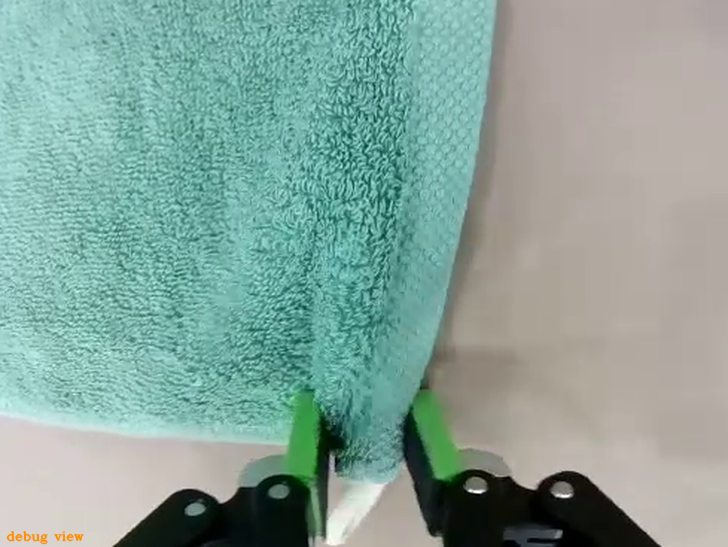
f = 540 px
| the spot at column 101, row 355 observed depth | 158 millimeters. |
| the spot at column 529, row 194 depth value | 128 millimeters. |
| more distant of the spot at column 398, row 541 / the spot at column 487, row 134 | The spot at column 398, row 541. |
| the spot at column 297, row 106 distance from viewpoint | 125 millimeters. |
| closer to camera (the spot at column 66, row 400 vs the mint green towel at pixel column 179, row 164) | The mint green towel at pixel column 179, row 164. |
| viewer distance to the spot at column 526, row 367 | 146 millimeters. |
